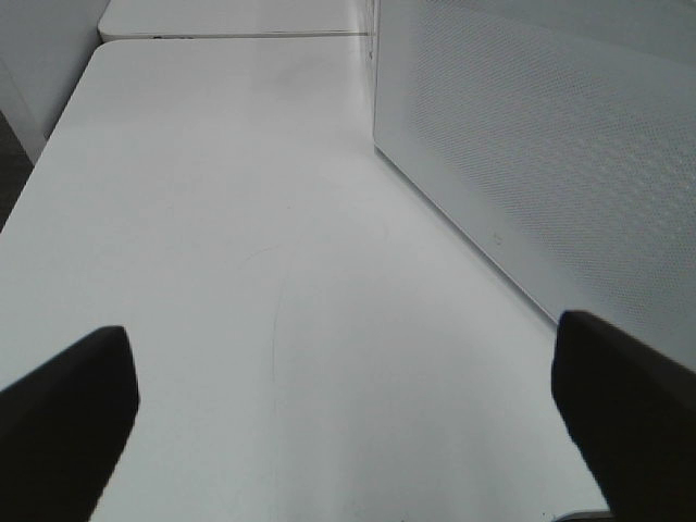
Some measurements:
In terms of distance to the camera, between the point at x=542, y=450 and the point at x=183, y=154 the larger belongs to the point at x=183, y=154.
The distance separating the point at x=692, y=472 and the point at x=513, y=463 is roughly 30.2 cm.
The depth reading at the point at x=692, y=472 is 7.9 cm.
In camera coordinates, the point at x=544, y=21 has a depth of 30.8 cm.
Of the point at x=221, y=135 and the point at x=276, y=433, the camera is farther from the point at x=221, y=135.
